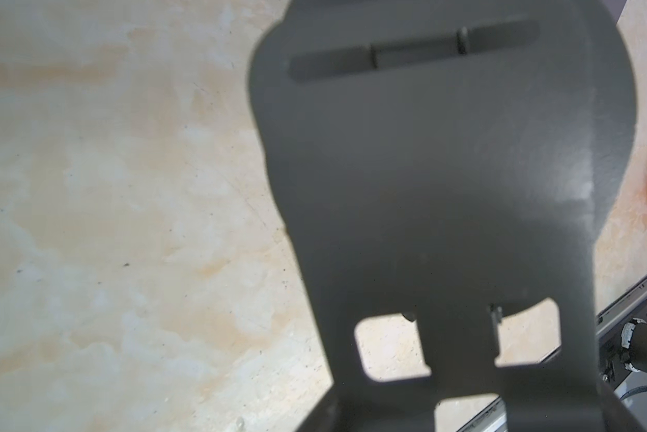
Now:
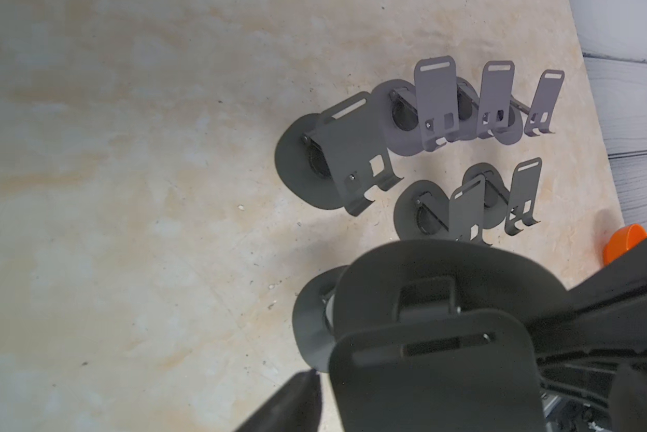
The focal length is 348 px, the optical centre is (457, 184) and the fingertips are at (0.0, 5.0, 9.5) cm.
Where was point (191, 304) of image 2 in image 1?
[226, 214]
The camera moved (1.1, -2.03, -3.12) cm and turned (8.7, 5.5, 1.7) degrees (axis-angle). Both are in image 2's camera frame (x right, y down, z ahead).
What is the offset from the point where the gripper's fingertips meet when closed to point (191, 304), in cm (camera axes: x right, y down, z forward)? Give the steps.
In image 1: (226, 214)
Lens distortion: small, but non-square pixels can throw off triangulation
Depth ≈ 24.6 cm
Right of the camera ≈ -18.9 cm
Down from the camera ≈ 7.9 cm
Offset = (right, down, depth) - fingertips = (-18.9, 7.9, 24.6) - (0.0, 5.0, 9.5) = (-18.9, 2.9, 15.1) cm
Between the fingers? no
